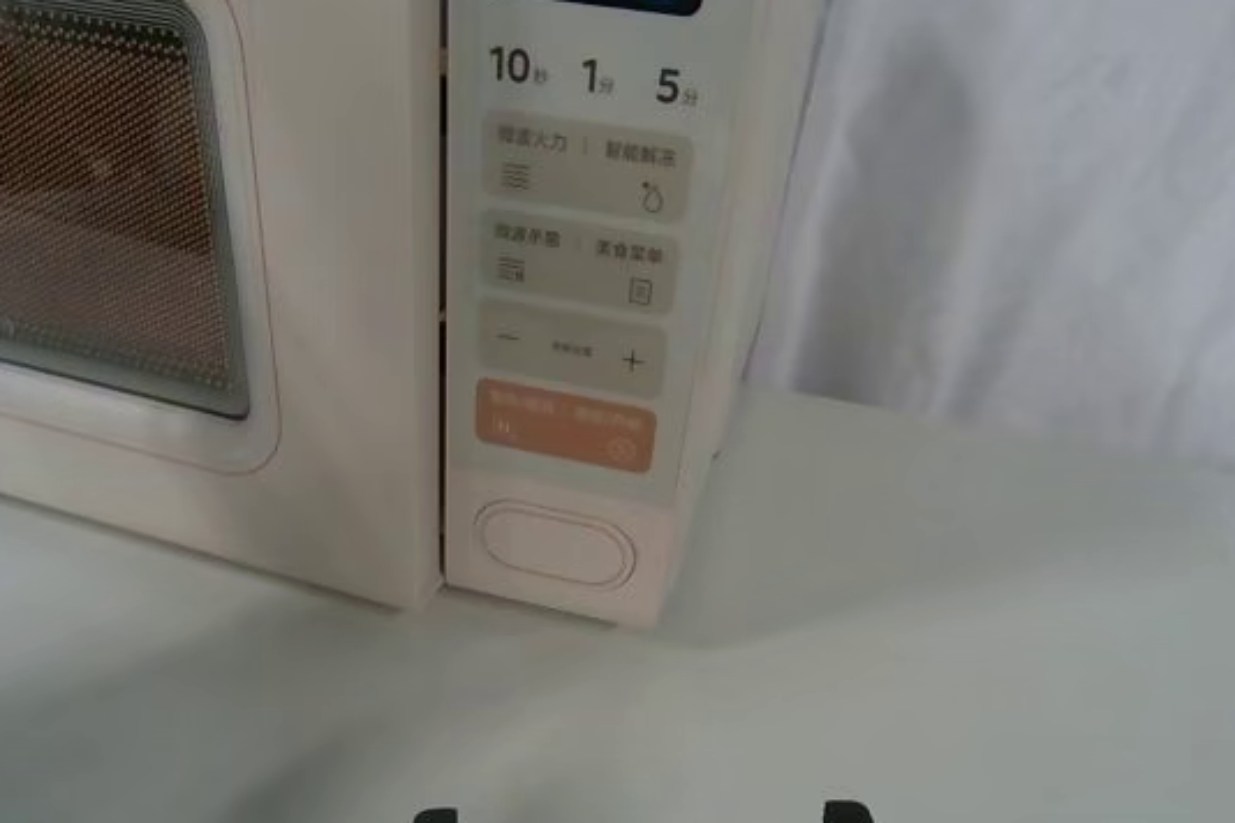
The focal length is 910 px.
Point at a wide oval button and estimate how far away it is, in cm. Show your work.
Location: (556, 544)
Endpoints: (474, 524), (634, 563)
Span in the image = sqrt((634 - 474)**2 + (563 - 524)**2) = 165 px
Physical span ~ 5.8 cm
Depth = focal length * physical span / span in the image = 910 * 5.8 / 165 = 32.0 cm
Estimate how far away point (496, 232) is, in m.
0.265
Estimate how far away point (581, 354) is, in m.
0.279
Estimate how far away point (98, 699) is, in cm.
29.6
